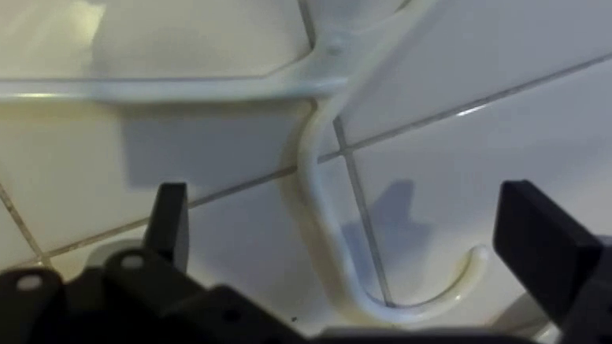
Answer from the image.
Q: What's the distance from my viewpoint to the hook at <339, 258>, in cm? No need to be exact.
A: 21 cm
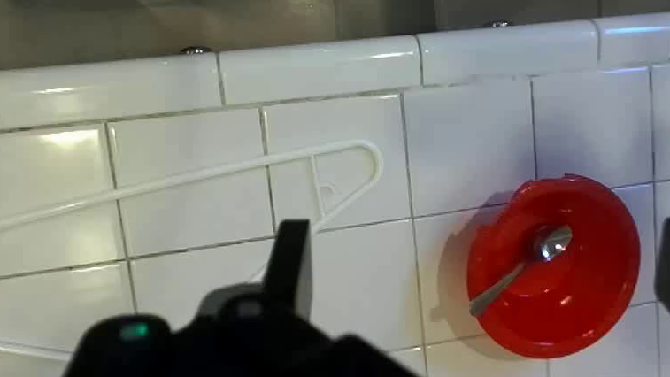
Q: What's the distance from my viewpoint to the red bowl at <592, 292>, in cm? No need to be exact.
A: 54 cm
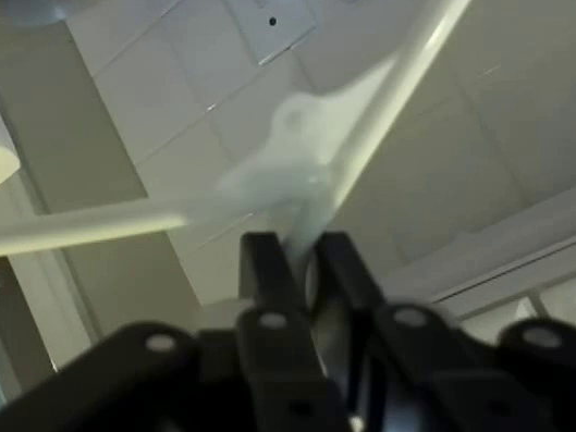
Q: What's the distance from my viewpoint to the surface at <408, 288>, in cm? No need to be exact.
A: 65 cm
